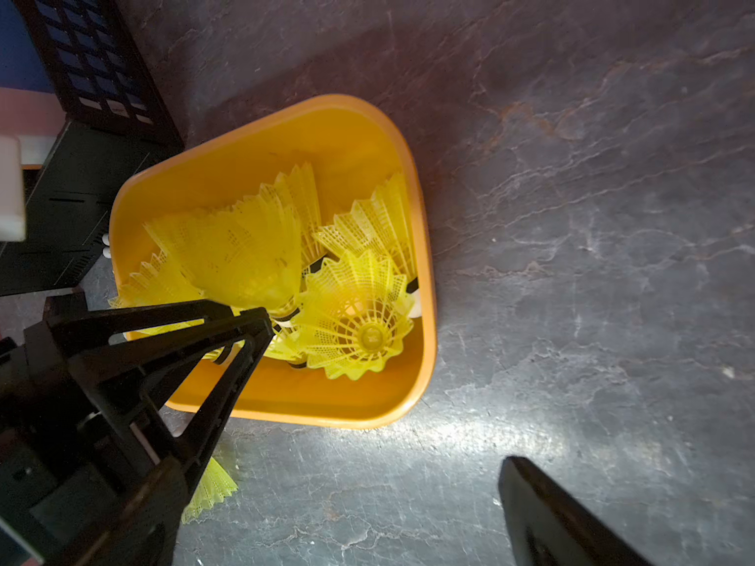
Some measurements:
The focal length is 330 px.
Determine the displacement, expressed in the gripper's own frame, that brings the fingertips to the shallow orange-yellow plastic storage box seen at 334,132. left by 0.5 cm, up by 7.8 cm, forward by 14.2 cm
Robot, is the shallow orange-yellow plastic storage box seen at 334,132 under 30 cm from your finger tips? yes
